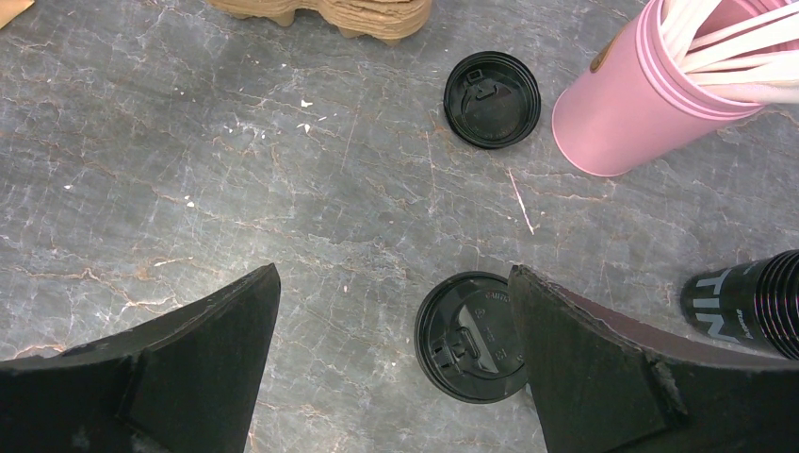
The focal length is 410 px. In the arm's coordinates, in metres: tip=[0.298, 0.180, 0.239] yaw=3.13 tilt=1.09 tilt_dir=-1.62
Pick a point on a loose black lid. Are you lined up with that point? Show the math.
Loose black lid: at (492, 99)
Spot straight below the gripper: (374, 295)
Offset right in the picture ≈ 0.110 m
Offset up in the picture ≈ 0.186 m
Picture right, in the arm's axes = (cos(yaw), sin(yaw)) = (cos(3.13), sin(3.13)) = (-1.000, 0.012)
Picture up, in the arm's axes = (-sin(yaw), cos(yaw)) = (-0.012, -1.000)
Move = offset right × picture right + offset up × picture up = 0.110 × (-1.000, 0.012) + 0.186 × (-0.012, -1.000) = (-0.112, -0.185) m
Target = tip + move = (0.298, 0.180) + (-0.112, -0.185) = (0.186, -0.005) m
Length of the move = √((-0.112)² + (-0.185)²) = 0.216 m
Lined up (within 0.02 m)? 0.216 ≥ 0.02, so no
